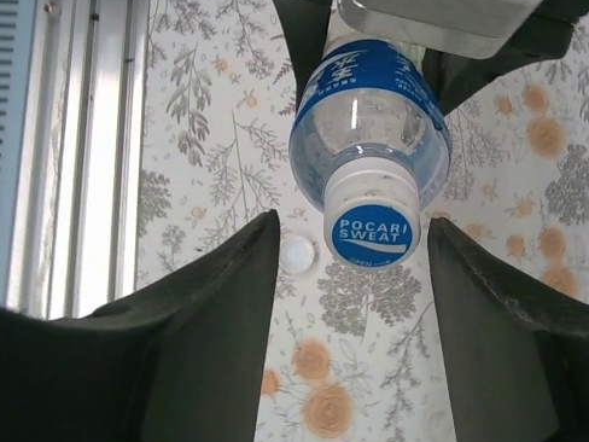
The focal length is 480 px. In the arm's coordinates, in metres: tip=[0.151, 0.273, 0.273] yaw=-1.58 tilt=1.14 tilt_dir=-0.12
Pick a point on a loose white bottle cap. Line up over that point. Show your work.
Loose white bottle cap: pixel (296, 255)
Spot straight below the gripper: (354, 227)
Offset right in the image ≈ 0.007 m (as if seen from straight overhead; perspective puts the point's pixel left of the landing spot)
Offset up in the image ≈ 0.009 m (as if seen from straight overhead; perspective puts the point's pixel below the landing spot)
Image right, in the arm's axes = (cos(yaw), sin(yaw)) = (cos(-1.58), sin(-1.58)) = (-0.009, -1.000)
Image up, in the arm's axes = (-sin(yaw), cos(yaw)) = (1.000, -0.009)
Move = offset right × image right + offset up × image up = 0.007 × (-0.009, -1.000) + 0.009 × (1.000, -0.009) = (0.009, -0.007) m
Goal = tip + move = (0.151, 0.273) + (0.009, -0.007) = (0.160, 0.266) m
Distance to move = √(0.009² + (-0.007)²) = 0.011 m
Lined up before moving (within 0.02 m)? 0.011 < 0.02, so yes
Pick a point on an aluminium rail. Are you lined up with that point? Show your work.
Aluminium rail: pixel (80, 120)
Spot straight below the gripper: (354, 227)
Offset right in the image ≈ -0.174 m
Offset up in the image ≈ 0.114 m
Image right, in the arm's axes = (cos(yaw), sin(yaw)) = (cos(-1.58), sin(-1.58)) = (-0.009, -1.000)
Image up, in the arm's axes = (-sin(yaw), cos(yaw)) = (1.000, -0.009)
Move = offset right × image right + offset up × image up = -0.174 × (-0.009, -1.000) + 0.114 × (1.000, -0.009) = (0.116, 0.173) m
Goal = tip + move = (0.151, 0.273) + (0.116, 0.173) = (0.267, 0.446) m
Distance to move = √(0.116² + 0.173²) = 0.208 m
Lined up (within 0.02 m)? 0.208 ≥ 0.02, so no
